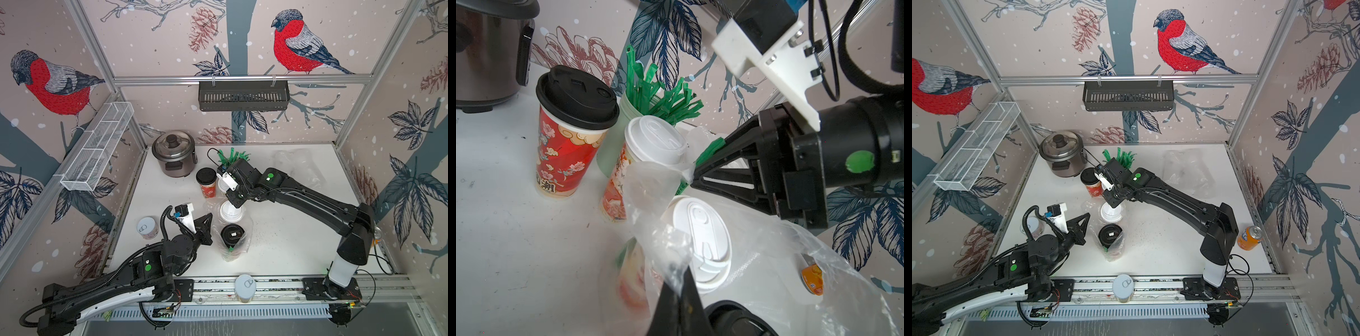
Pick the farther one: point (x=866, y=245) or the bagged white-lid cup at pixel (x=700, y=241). Point (x=866, y=245).
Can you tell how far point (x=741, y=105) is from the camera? About 0.857 m.
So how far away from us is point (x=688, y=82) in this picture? About 0.701 m.
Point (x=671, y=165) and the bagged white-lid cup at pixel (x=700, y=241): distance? About 0.099 m.
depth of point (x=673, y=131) About 0.273 m.
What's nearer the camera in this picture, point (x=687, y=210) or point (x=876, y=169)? Point (x=876, y=169).
